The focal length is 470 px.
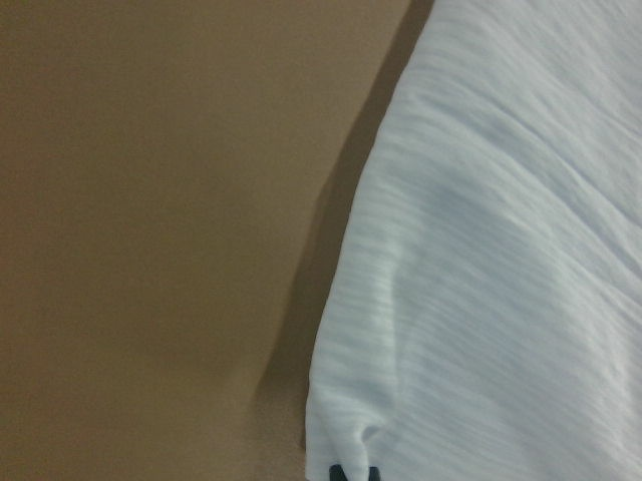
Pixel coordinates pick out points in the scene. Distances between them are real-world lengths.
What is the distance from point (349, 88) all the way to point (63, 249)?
0.10 meters

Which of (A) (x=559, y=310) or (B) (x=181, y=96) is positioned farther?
(A) (x=559, y=310)

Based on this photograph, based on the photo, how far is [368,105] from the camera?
15.7 cm

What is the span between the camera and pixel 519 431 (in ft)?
0.57

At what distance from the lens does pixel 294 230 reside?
0.15 metres

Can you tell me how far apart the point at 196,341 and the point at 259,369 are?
2.3cm

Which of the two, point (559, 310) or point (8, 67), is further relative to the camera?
point (559, 310)

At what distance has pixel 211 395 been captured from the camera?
151mm

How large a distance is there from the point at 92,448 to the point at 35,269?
2.29 inches

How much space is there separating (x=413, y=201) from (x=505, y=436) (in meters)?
0.09

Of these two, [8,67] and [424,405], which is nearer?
[8,67]

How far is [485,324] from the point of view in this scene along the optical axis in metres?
0.17

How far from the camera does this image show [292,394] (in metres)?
0.16

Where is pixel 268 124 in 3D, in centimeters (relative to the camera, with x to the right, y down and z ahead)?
(-1.7, -3.8, 15.0)

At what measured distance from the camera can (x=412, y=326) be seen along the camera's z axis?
6.47 inches

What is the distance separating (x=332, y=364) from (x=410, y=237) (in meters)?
0.05

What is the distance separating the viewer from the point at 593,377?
0.18 metres

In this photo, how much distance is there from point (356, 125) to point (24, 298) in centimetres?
11.6

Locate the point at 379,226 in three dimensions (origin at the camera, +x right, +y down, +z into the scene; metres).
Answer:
(0.020, -0.005, 0.157)

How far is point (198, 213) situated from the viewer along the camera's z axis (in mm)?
147

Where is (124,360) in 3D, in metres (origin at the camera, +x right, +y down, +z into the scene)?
(-0.061, 0.036, 0.145)
